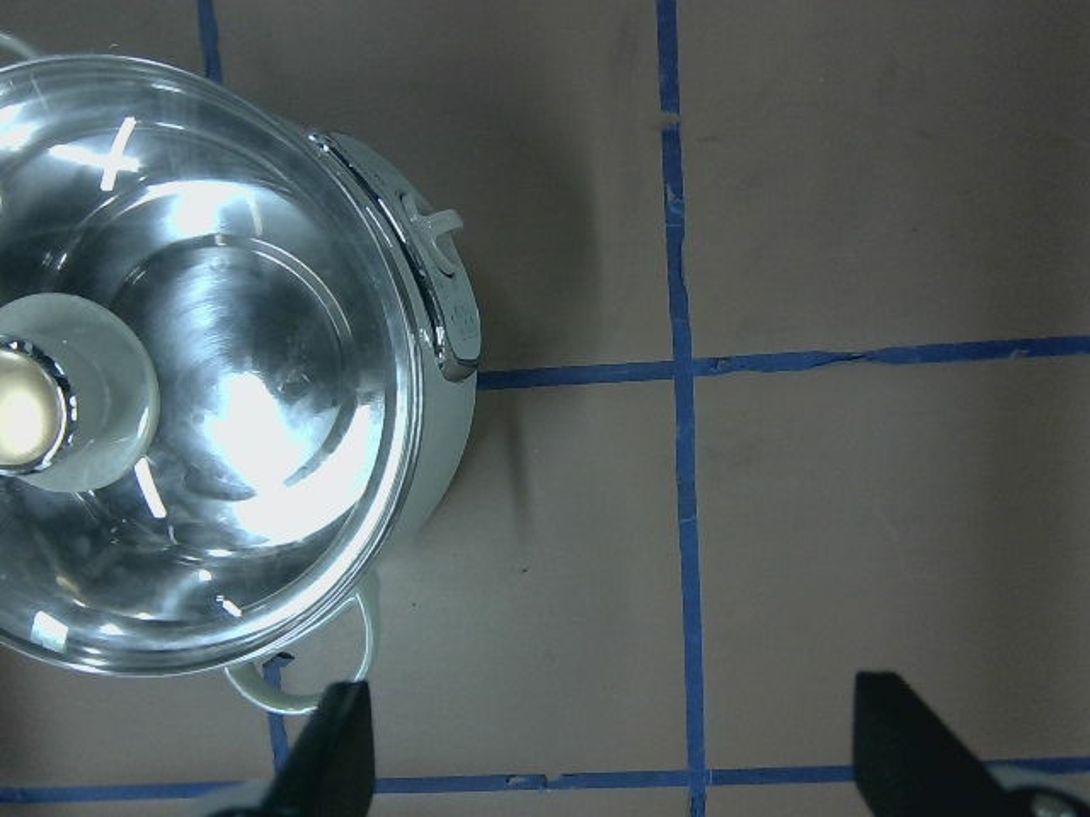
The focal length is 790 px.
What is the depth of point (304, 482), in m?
0.372
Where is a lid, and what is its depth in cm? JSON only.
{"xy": [256, 341], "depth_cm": 37.6}
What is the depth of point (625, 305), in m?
0.426
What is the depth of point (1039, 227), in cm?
40.9
